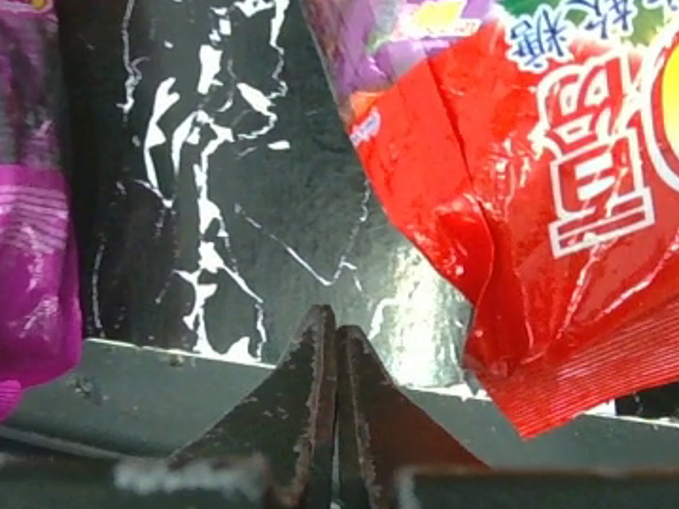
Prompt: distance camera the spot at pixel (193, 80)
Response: roughly 22.7 centimetres

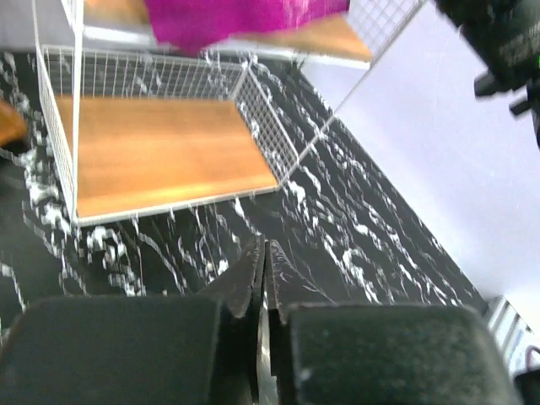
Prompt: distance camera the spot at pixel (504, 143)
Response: roughly 59.3 centimetres

